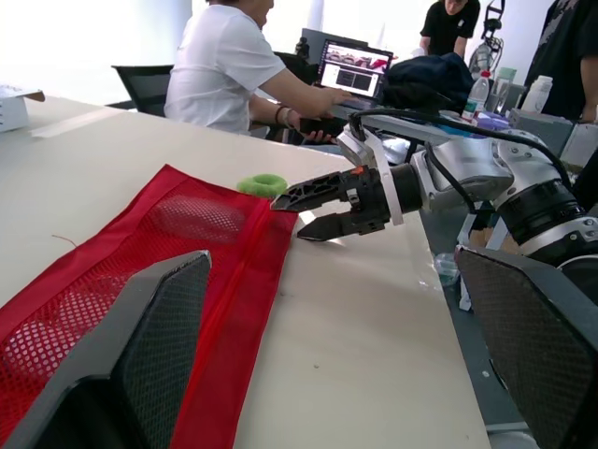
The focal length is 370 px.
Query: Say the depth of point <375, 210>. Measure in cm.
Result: 34 cm.
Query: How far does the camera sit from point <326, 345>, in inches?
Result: 11 in.
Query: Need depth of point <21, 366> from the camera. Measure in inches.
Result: 8 in.
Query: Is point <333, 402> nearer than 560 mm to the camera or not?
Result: Yes.
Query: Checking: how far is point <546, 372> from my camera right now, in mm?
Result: 67 mm.
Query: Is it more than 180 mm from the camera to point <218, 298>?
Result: Yes.
